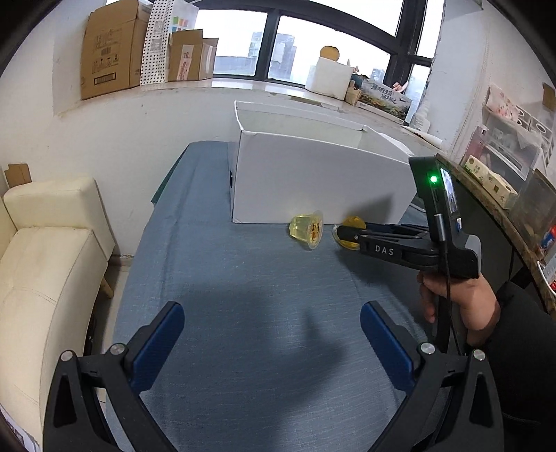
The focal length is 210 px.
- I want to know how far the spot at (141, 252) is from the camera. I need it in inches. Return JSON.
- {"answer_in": 8.2}
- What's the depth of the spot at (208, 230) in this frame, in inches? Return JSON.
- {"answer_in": 9.8}
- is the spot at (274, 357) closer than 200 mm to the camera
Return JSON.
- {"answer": true}
